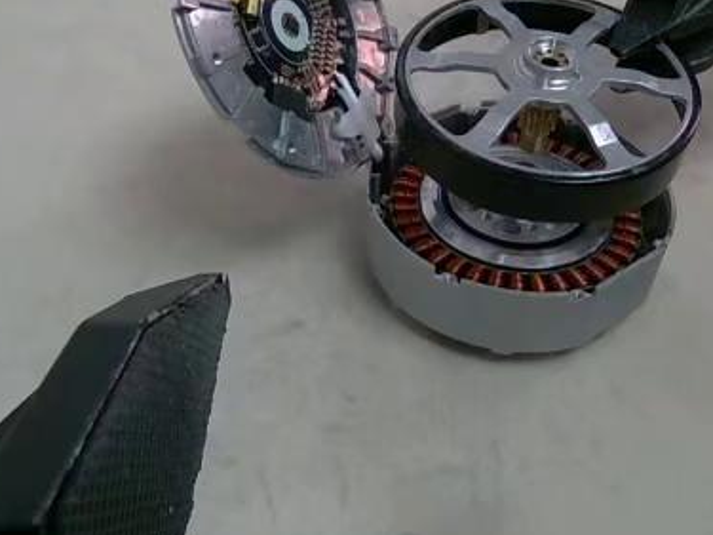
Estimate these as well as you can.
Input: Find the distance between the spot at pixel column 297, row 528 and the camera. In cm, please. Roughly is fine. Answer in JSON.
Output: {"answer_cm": 15}
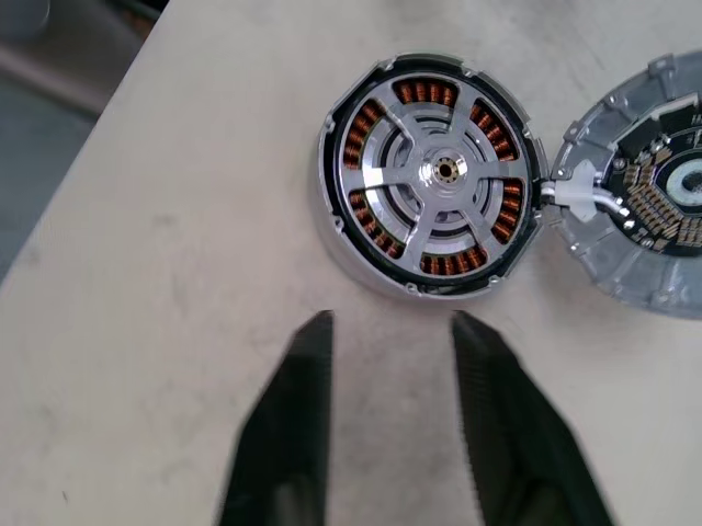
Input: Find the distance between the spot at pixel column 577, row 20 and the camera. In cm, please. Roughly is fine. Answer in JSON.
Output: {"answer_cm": 20}
